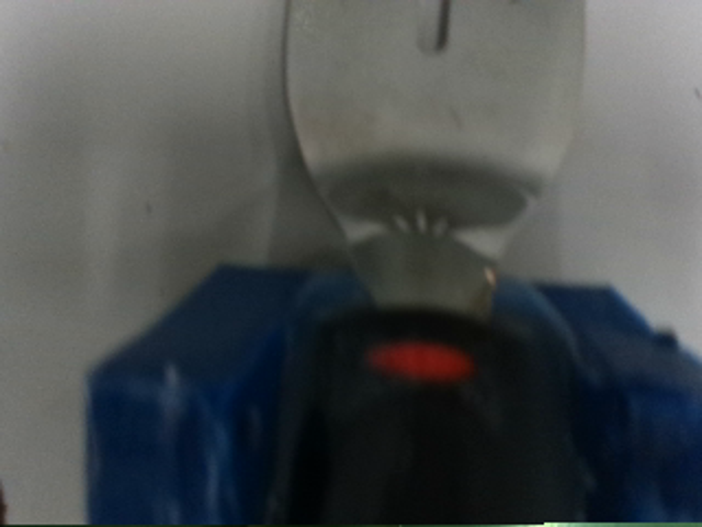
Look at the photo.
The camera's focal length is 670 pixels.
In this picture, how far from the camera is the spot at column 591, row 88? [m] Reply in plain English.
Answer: The depth is 0.099 meters.
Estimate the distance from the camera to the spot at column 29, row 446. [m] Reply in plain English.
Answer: The depth is 0.098 meters.
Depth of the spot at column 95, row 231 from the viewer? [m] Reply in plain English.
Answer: 0.100 meters, roughly.
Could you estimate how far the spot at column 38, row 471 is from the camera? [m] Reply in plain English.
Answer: Estimated at 0.097 meters.
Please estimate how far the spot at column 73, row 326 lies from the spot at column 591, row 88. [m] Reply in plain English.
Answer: Just about 0.083 meters.
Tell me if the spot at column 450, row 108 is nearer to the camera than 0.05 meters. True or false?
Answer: False
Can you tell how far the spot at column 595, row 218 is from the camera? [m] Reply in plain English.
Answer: About 0.097 meters.
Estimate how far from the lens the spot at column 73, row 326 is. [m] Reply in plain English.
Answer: About 0.099 meters from the camera.
